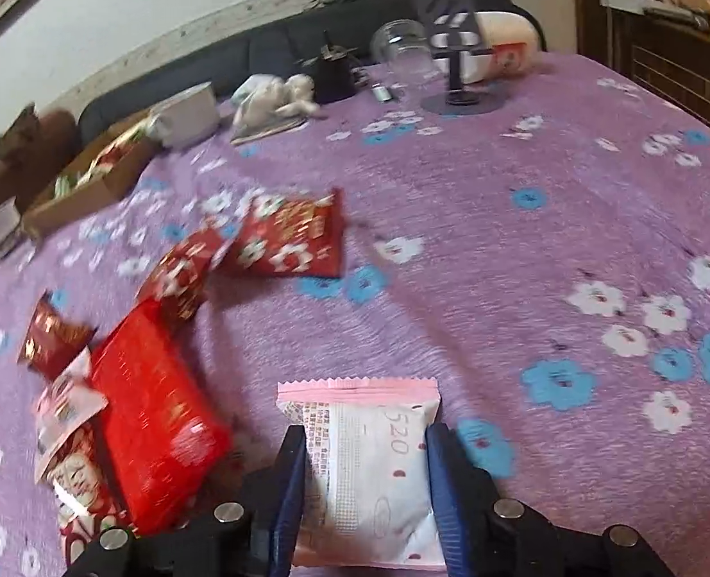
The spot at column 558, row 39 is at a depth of 123.4 centimetres.
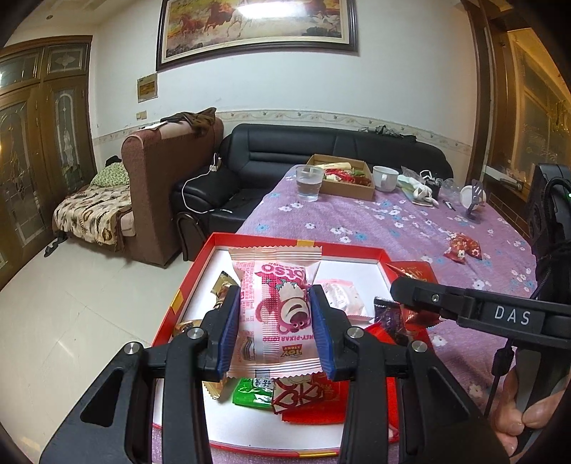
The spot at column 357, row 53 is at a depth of 124.2 centimetres.
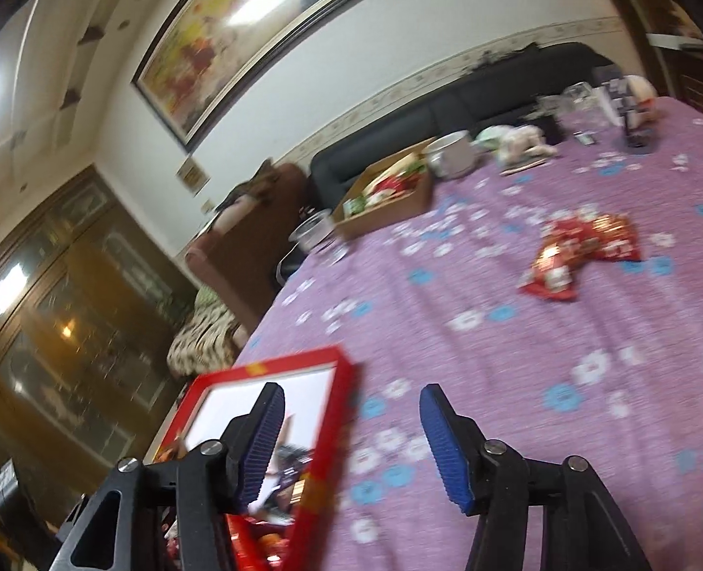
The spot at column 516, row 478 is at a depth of 5.6 centimetres.
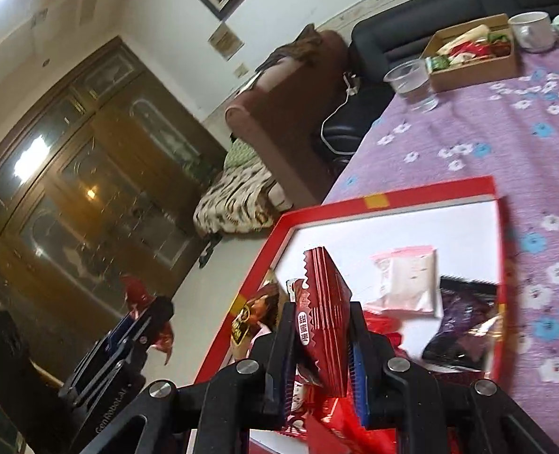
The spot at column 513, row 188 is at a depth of 20.2 centimetres.
